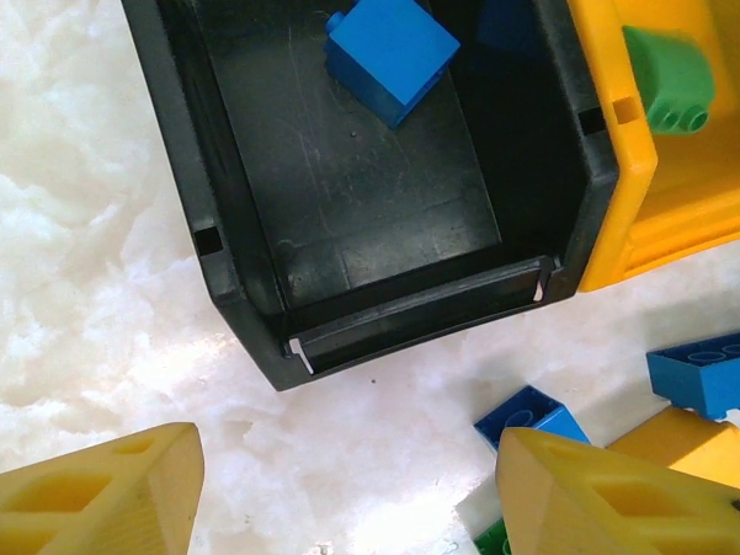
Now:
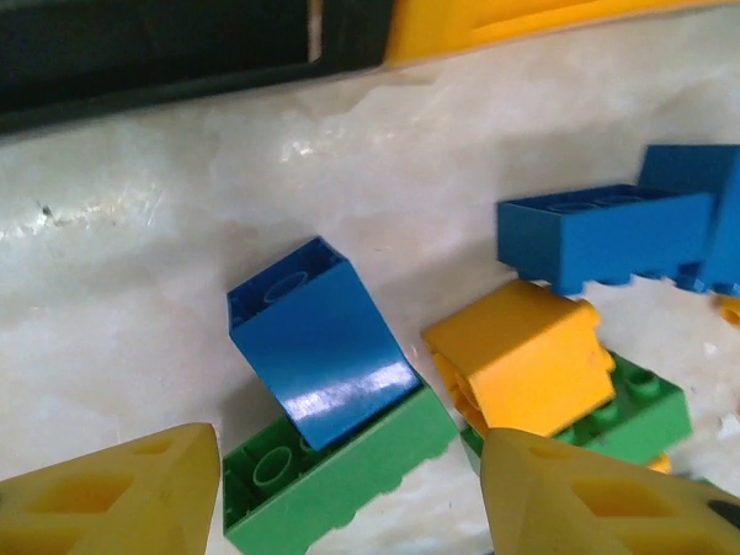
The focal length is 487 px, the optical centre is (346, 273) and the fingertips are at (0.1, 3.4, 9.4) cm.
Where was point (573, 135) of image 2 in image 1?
[695, 303]
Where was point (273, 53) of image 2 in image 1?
[517, 302]
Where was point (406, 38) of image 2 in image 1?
[589, 281]
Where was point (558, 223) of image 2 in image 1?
[697, 371]
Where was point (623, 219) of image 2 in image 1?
out of view
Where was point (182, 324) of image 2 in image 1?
[447, 447]
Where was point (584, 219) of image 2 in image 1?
[717, 368]
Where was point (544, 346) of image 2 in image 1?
[703, 455]
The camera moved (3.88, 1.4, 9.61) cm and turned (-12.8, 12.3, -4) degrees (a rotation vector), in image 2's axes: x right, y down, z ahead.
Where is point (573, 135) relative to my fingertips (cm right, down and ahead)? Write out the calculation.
Same point in image 1: (695, 303)
Lens distortion: small
Corrected for the turn = (695, 303) rotated by (12.8, -12.3, 4) degrees = (558, 214)
Disparity in y = 214 - 135 = 79 px
Pixels from centre = 214 - 273 = -59 px
Depth = (focal length · move down - pixels from centre · move ahead) / disparity = (487 · 1.4 - (-59) · 9.61) / 79 = (681.8 - (-566.99)) / 79 = 1248.79 / 79 = 15.8 cm
Right of the camera = (x - centre x) · depth / focal length = (573 - 346) · 15.8 / 487 = 7.4 cm
Down from the camera = (y - centre y) · depth / focal length = (135 - 273) · 15.8 / 487 = -4.5 cm
From the fingertips = (right, down, depth) - fingertips = (7.4, -4.5, 15.8) - (0.1, 3.4, 9.4) = (7.3, -7.9, 6.4) cm
Between the fingers? no
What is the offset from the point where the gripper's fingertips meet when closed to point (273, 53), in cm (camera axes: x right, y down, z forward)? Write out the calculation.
Same point in image 1: (517, 302)
Lens distortion: small
Corrected for the turn = (517, 302) rotated by (12.8, -12.3, 4) degrees = (408, 201)
Disparity in y = 201 - 53 = 148 px
Pixels from centre = 201 - 273 = -72 px
Depth = (focal length · move down - pixels from centre · move ahead) / disparity = (487 · 1.4 - (-72) · 9.61) / 148 = (681.8 - (-691.92)) / 148 = 1373.72 / 148 = 9.3 cm
Right of the camera = (x - centre x) · depth / focal length = (273 - 346) · 9.3 / 487 = -1.4 cm
Down from the camera = (y - centre y) · depth / focal length = (53 - 273) · 9.3 / 487 = -4.2 cm
From the fingertips = (right, down, depth) - fingertips = (-1.4, -4.2, 9.3) - (0.1, 3.4, 9.4) = (-1.5, -7.6, -0.1) cm
Between the fingers? no
